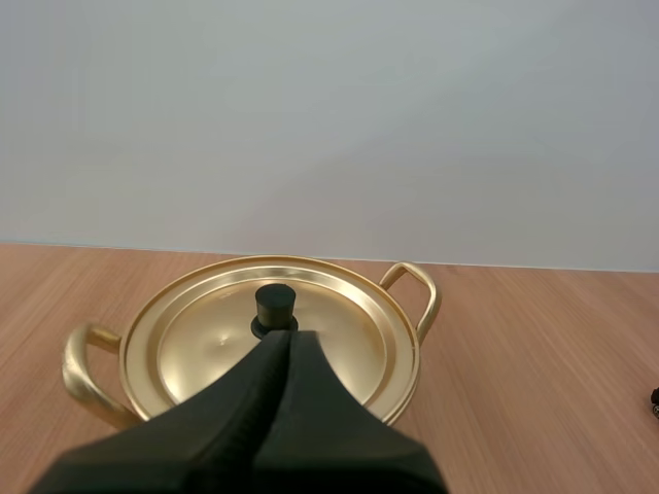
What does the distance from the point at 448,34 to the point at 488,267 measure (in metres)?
0.256

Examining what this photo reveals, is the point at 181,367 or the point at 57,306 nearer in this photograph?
the point at 181,367

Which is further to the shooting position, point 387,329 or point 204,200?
point 204,200

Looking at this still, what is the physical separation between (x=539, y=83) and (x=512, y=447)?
316 millimetres

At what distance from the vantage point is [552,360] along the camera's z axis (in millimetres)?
341

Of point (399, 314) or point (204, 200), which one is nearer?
point (399, 314)

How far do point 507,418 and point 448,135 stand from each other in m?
0.257

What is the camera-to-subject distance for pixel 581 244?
477 millimetres

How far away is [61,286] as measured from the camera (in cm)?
36.1

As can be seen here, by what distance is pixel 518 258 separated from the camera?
0.480 meters

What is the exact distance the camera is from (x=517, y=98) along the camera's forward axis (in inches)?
14.93

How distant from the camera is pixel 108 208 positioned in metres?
0.405

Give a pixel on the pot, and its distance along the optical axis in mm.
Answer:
(340, 340), 240 mm

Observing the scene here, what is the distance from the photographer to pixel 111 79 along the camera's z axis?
0.343 m

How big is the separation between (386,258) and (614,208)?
267 mm

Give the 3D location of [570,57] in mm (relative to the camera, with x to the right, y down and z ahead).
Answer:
(215, -173, 363)

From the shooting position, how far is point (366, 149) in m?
0.394

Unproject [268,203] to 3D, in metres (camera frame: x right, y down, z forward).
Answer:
(-0.071, -0.044, 0.416)
